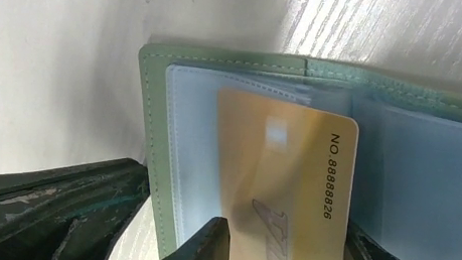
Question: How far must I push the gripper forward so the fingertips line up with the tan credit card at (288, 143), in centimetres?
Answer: Approximately 0.7 centimetres.

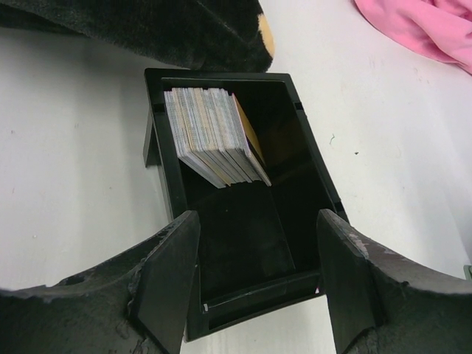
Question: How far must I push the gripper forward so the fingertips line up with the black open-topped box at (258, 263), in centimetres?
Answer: Approximately 3.5 centimetres.

